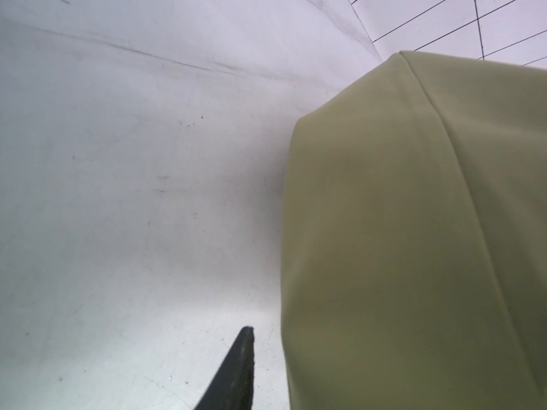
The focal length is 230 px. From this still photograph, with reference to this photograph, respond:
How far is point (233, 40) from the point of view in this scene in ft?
0.58

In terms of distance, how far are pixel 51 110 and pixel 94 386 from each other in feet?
0.39

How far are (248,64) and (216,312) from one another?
0.18 meters

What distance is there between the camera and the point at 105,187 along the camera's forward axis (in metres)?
0.12

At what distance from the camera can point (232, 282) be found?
0.17 metres

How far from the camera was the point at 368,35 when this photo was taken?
36.5 cm

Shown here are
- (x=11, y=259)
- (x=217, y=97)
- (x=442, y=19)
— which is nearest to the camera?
(x=11, y=259)

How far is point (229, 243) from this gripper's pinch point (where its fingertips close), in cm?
8.2

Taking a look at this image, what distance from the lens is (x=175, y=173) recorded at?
14.2 centimetres

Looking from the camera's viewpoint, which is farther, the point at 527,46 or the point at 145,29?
the point at 527,46

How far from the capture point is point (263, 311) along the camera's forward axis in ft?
0.60

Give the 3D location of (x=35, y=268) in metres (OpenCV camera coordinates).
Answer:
(-0.098, 0.025, 0.100)

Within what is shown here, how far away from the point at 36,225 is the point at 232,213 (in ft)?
0.32

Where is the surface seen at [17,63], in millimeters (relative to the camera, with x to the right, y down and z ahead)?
(-105, -55, 100)

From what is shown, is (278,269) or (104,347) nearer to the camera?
(104,347)

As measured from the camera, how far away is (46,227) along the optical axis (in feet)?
0.34

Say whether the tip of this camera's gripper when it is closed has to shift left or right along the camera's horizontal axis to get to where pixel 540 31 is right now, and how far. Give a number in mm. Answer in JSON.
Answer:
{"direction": "right", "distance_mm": 406}

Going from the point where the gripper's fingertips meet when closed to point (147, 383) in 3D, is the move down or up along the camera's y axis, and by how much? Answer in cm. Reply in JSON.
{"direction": "down", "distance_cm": 3.7}

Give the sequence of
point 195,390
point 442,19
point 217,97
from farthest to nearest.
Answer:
1. point 442,19
2. point 217,97
3. point 195,390

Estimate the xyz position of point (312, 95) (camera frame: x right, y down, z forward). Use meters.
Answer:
(0.043, -0.111, 0.246)

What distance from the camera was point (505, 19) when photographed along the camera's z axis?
33.0 centimetres

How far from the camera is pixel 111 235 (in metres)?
0.12

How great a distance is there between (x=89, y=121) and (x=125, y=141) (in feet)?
0.05

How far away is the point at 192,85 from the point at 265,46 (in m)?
0.09

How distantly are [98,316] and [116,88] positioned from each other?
10.6cm

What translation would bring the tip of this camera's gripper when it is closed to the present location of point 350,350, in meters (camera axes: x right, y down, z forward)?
(0.031, 0.012, 0.009)

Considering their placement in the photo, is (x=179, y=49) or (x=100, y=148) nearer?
(x=100, y=148)
